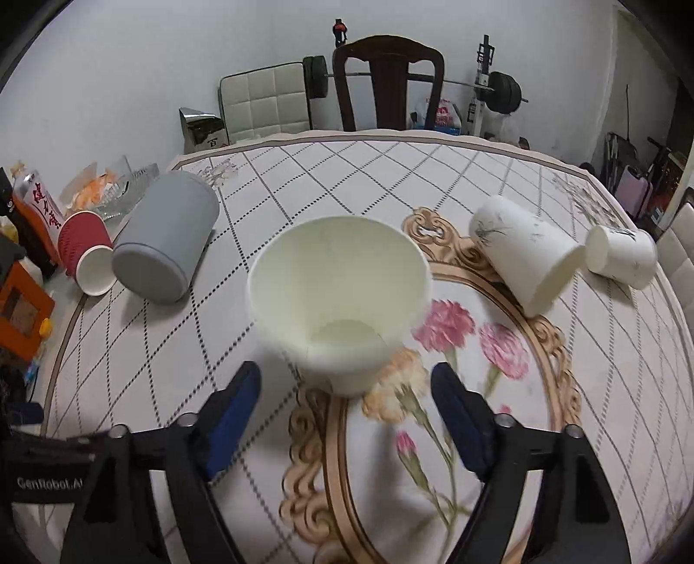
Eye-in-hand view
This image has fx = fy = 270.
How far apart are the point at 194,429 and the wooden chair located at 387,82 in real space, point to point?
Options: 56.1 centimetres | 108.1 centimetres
108.1 centimetres
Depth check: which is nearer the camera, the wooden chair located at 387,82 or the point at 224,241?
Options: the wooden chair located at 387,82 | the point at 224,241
the point at 224,241
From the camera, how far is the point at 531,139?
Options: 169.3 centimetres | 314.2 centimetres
169.3 centimetres
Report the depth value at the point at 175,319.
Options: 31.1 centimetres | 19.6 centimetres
19.6 centimetres
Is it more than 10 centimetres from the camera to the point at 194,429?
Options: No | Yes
No
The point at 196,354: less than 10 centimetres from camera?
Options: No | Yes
No
